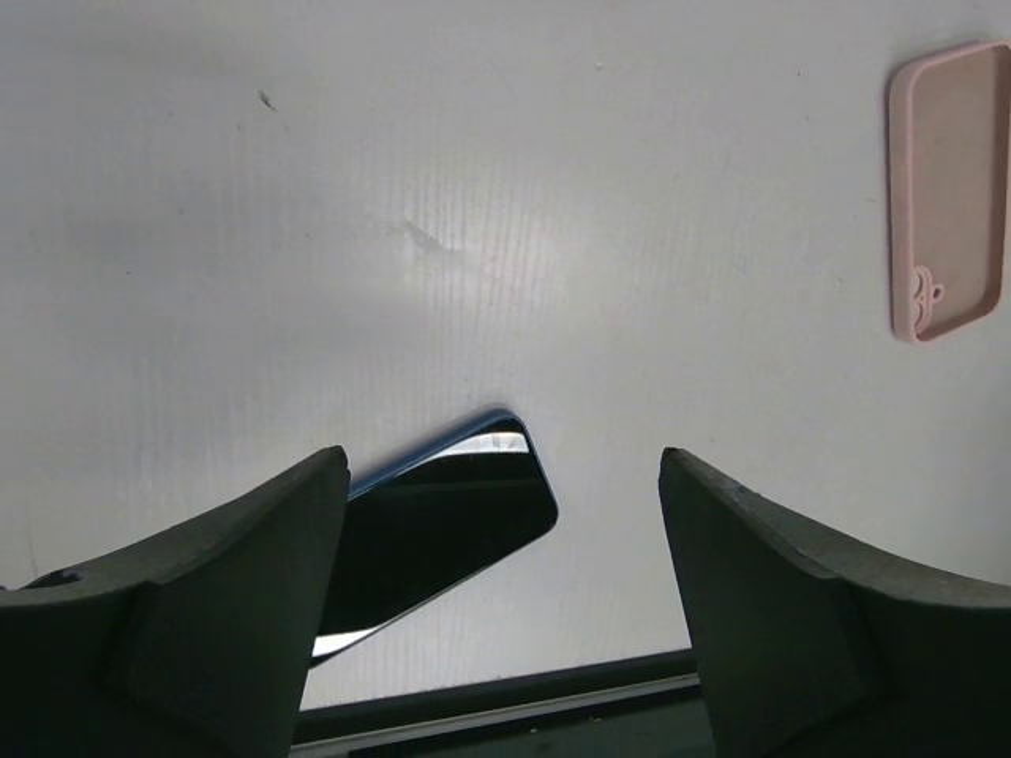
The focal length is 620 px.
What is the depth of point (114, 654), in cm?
6.3
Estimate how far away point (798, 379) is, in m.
0.34
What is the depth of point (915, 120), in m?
0.31
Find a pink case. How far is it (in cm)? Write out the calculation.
Position in the image: (950, 101)
Edges: (950, 51), (950, 330)
Size in pixels = 330 - 51 = 279 px
Actual size ≈ 14.9 cm
Distance = focal length · actual size / size in pixels = 620 · 14.9 / 279 = 33.1 cm
